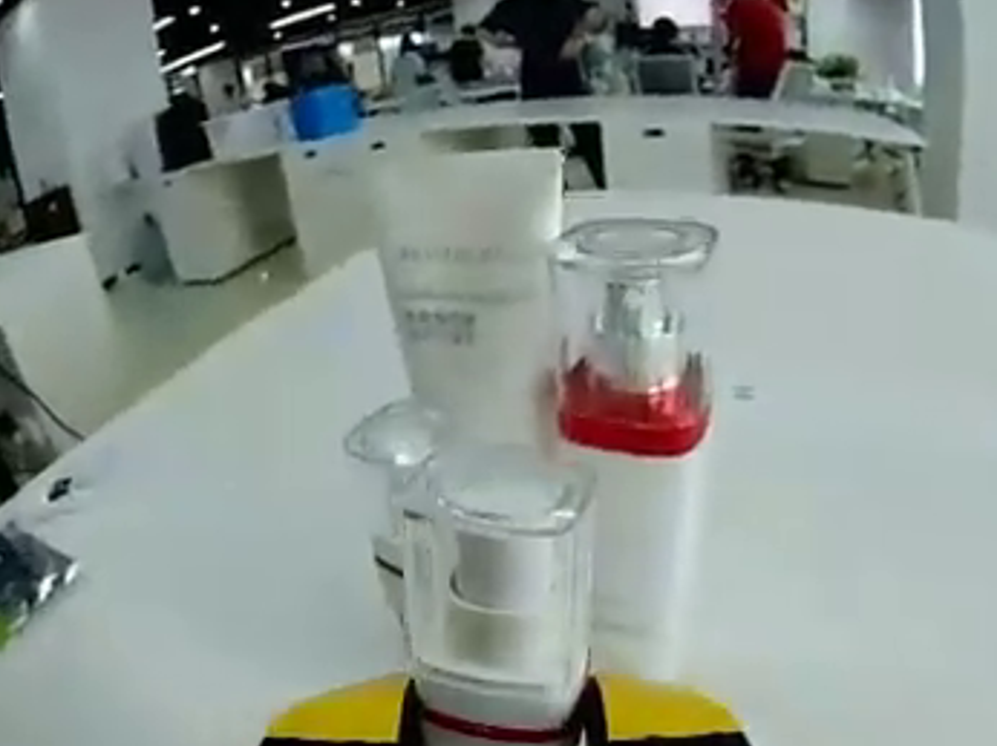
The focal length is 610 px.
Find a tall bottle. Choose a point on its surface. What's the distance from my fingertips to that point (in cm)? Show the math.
Where the fingertips would meet: at (552, 664), depth ≈ 12.8 cm
Tall bottle: at (626, 275), depth ≈ 13.9 cm
Forward = object depth - fingertip depth = 13.9 - 12.8 = 1.1 cm
Right of the fingertips ≈ 1.8 cm
Down from the fingertips ≈ -8.9 cm
Distance = sqrt(forward^2 + right^2 + down^2) = sqrt(1.1^2 + 1.8^2 + (-8.9)^2) = 9.1 cm
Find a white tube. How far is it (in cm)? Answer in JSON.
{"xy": [468, 223], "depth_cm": 14.8}
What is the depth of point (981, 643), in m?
0.190
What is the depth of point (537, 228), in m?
0.144
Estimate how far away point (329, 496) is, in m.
0.336
